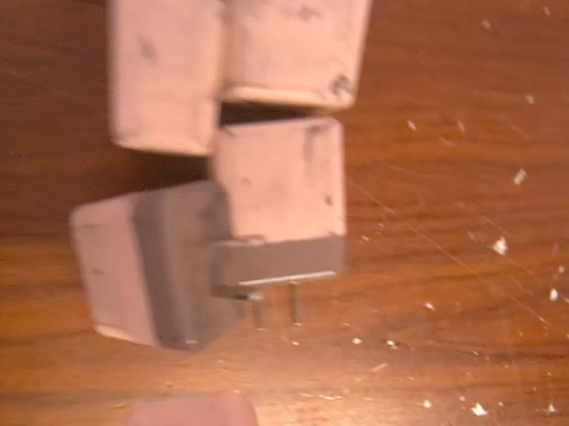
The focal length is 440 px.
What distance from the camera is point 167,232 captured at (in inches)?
4.34

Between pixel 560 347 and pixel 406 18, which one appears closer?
pixel 406 18

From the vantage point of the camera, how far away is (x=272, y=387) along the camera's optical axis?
0.171 m

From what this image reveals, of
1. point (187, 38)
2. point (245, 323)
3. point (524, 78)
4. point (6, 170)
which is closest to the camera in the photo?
point (187, 38)

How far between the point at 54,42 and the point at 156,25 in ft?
0.169

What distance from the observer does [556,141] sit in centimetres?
19.3

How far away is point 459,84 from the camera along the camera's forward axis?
0.178 metres

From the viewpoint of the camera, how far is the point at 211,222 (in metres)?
0.128

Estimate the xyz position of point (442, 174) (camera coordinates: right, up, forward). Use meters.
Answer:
(0.055, 0.011, 0.181)

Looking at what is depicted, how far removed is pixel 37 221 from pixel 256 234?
75 mm

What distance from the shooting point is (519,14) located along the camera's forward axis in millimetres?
182

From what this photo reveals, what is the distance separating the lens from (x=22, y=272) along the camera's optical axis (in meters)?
0.139

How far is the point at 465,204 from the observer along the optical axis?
0.185 metres

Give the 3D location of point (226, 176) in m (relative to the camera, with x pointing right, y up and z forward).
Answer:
(-0.018, 0.009, 0.130)

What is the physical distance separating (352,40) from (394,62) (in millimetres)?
38

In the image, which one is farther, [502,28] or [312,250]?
[502,28]

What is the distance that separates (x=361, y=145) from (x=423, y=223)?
38 mm

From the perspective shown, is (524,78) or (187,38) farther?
(524,78)

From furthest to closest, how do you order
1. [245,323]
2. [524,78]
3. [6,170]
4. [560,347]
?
[560,347], [524,78], [245,323], [6,170]

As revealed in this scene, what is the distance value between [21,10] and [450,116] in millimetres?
147

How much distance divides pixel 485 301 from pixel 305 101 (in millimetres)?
114

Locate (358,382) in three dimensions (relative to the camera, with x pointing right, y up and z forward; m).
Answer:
(0.030, -0.066, 0.182)

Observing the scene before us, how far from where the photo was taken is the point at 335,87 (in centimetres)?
13.8
